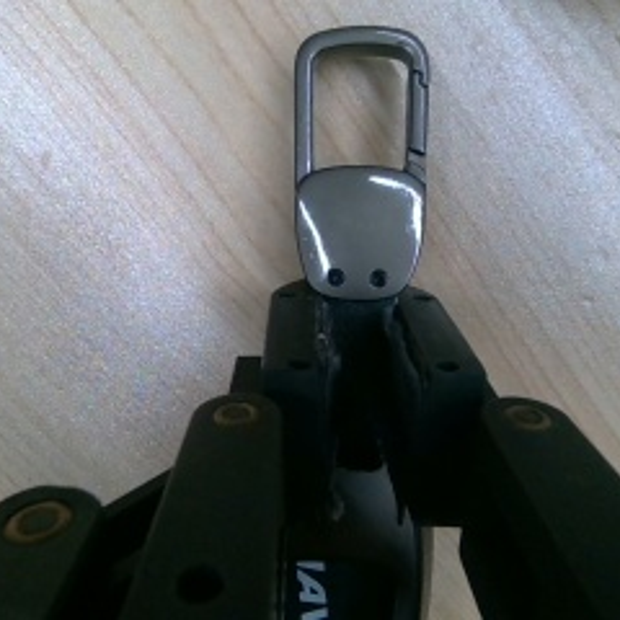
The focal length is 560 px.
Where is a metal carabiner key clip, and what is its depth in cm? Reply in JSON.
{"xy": [360, 200], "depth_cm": 8.2}
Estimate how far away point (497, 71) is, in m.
0.099
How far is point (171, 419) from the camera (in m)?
0.113
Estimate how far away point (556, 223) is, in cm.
10.6
